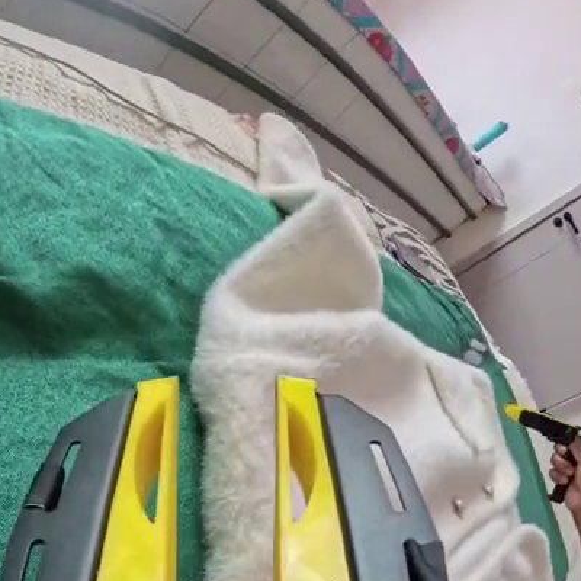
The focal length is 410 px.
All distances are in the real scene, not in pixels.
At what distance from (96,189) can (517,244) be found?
106.54 inches

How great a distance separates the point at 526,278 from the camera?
7.841 ft

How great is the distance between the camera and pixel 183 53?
1.049 m

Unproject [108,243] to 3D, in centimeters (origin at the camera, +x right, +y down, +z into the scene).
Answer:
(-11.2, -3.3, 24.1)

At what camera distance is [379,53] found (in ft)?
4.272

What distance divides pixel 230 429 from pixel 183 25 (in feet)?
3.753

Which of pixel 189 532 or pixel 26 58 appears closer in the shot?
pixel 189 532

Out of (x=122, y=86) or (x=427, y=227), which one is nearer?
(x=122, y=86)

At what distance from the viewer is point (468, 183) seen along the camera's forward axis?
7.402 ft

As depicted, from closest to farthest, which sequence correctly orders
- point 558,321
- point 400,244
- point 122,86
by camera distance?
point 122,86 → point 400,244 → point 558,321

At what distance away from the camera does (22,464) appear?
13.8cm

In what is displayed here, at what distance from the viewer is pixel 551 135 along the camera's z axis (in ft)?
7.802

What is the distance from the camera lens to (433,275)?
978 mm

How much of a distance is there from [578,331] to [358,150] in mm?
1688

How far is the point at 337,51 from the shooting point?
4.090ft

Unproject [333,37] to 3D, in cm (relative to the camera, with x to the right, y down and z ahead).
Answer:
(15.1, -80.0, 119.2)

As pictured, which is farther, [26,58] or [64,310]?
[26,58]

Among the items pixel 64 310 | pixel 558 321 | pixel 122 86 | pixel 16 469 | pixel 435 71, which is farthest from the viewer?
pixel 435 71

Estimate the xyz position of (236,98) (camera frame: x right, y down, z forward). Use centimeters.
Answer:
(-15.5, -62.1, 125.7)

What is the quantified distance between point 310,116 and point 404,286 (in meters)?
0.999

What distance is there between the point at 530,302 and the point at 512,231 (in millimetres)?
463

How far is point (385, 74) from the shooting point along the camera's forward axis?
139.7cm

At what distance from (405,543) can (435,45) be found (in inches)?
143.54
